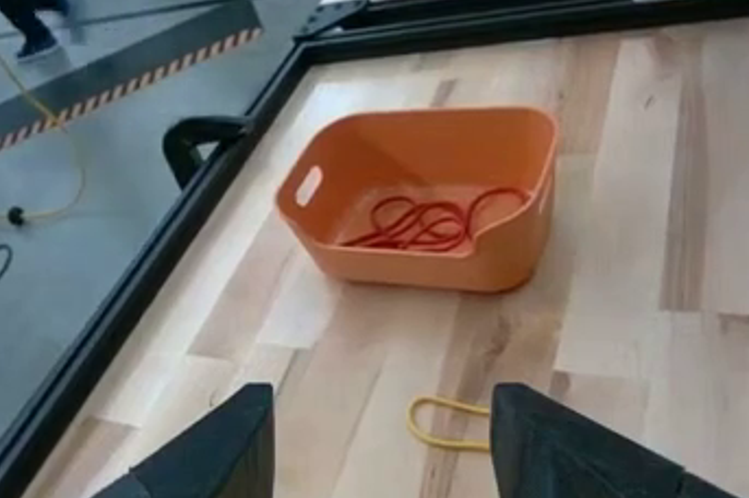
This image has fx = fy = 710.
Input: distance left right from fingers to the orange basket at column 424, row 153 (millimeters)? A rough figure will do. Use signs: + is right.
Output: 55
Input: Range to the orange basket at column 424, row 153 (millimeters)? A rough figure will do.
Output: 453
